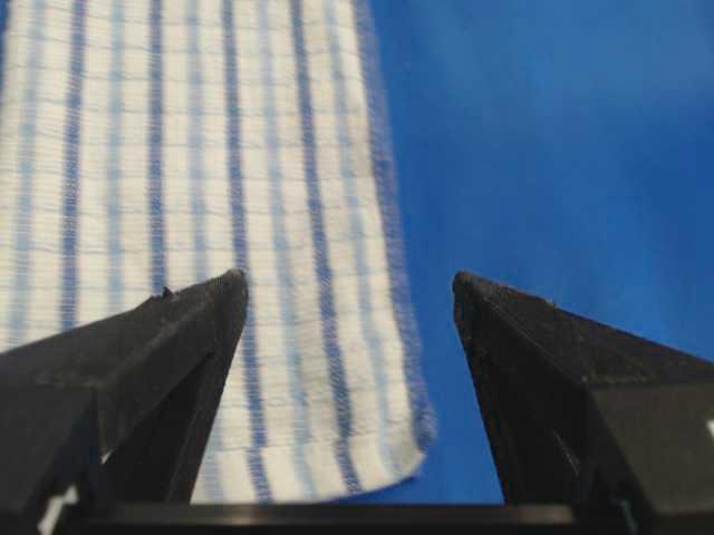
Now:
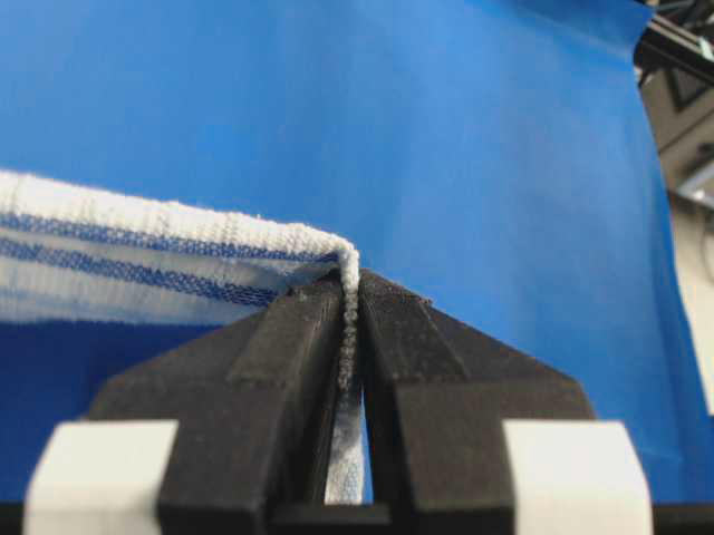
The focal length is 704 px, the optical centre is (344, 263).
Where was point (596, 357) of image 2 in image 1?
out of view
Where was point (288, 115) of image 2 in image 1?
out of view
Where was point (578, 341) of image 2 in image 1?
out of view
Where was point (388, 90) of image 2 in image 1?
out of view
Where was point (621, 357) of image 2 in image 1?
out of view
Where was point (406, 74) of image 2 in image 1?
out of view
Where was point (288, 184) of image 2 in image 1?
out of view
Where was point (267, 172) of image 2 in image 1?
out of view
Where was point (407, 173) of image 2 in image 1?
out of view
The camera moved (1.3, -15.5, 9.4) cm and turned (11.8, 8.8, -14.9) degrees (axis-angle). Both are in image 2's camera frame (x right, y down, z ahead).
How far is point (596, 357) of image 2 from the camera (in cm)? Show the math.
In image 1: out of view, so can't triangulate
Depth by eye: about 31.6 cm
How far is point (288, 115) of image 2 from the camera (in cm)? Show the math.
In image 1: out of view, so can't triangulate
Depth by eye: about 30.1 cm
